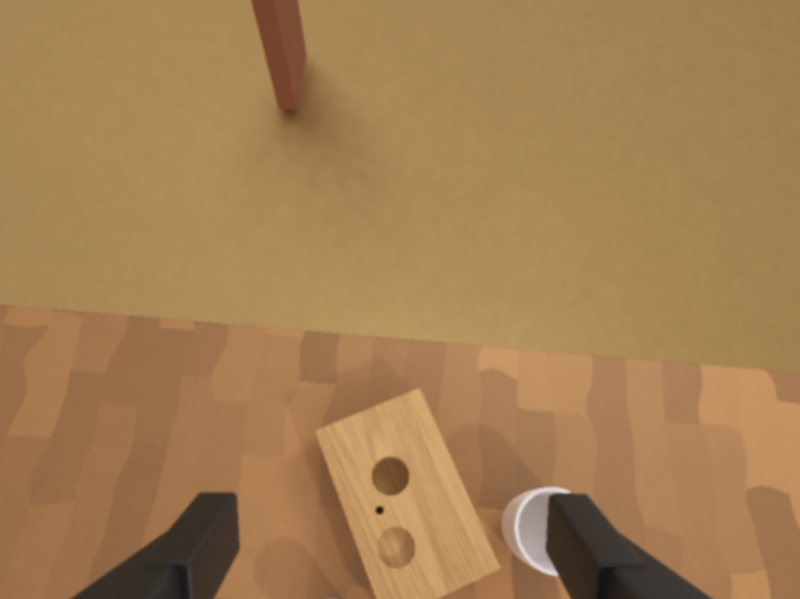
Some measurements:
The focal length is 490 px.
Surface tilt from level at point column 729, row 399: 0 deg
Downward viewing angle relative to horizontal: 67 deg
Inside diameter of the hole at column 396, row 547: 3.2 cm
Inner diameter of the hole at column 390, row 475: 3.3 cm
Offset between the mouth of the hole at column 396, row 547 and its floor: 0.9 cm
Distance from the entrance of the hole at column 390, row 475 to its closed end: 2.4 cm
